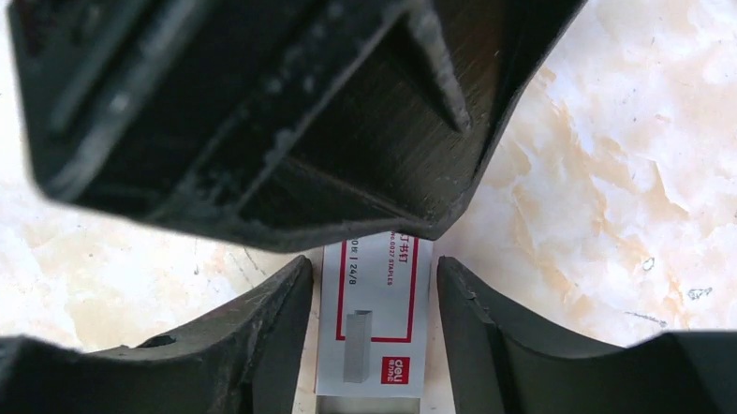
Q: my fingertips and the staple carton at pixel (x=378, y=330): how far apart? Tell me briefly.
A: The staple carton at pixel (x=378, y=330) sits 0.023 metres from the gripper's fingertips.
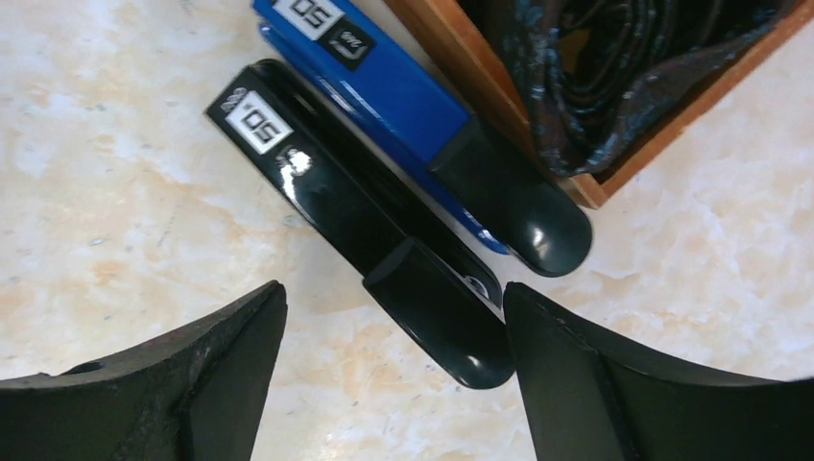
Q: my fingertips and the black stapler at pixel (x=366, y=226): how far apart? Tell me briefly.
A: The black stapler at pixel (x=366, y=226) sits 0.026 metres from the gripper's fingertips.
